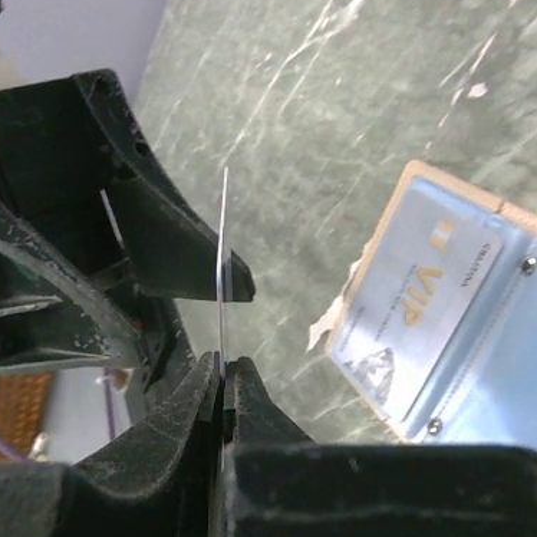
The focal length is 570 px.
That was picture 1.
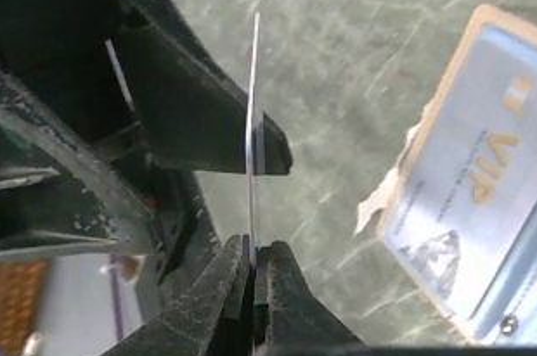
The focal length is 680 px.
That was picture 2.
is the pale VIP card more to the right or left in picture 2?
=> right
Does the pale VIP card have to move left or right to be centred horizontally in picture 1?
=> left
